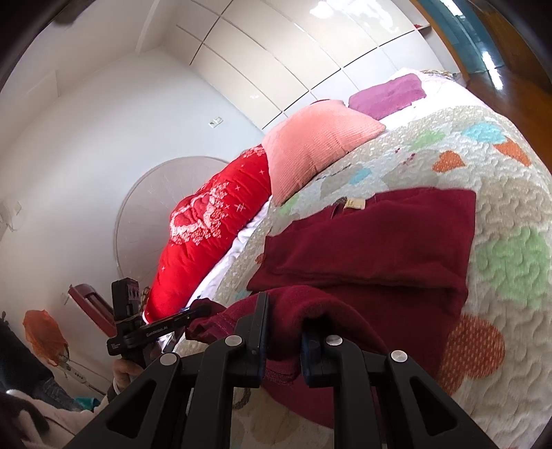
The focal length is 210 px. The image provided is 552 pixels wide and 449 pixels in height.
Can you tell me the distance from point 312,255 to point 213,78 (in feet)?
8.592

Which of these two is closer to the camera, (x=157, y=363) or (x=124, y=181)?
(x=157, y=363)

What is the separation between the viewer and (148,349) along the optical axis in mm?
257

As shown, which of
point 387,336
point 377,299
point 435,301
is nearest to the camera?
point 435,301

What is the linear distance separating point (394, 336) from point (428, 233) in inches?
4.72

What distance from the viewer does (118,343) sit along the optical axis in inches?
8.73

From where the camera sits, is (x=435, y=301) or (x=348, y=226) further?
(x=348, y=226)

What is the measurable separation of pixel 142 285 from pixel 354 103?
1780mm

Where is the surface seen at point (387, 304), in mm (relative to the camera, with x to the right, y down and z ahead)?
(118, 62, 200)

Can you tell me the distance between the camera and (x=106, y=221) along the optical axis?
1.256m

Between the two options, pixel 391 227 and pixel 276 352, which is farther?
pixel 391 227

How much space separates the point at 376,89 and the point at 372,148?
0.493m

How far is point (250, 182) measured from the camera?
796 mm

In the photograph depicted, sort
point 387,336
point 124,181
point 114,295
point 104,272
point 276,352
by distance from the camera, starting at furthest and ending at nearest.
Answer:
point 124,181, point 104,272, point 114,295, point 387,336, point 276,352

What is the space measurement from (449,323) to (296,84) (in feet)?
7.335

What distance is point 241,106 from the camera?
2092 millimetres

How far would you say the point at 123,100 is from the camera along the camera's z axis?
131.0 cm

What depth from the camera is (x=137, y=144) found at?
143.4 cm

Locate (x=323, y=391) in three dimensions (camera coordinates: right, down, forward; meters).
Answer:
(0.049, 0.154, 0.185)

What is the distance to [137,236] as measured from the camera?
1.407 m

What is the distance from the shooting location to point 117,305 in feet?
0.785

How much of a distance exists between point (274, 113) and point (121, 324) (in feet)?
7.886

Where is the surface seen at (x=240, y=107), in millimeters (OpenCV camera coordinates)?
(-425, -1628, 2102)
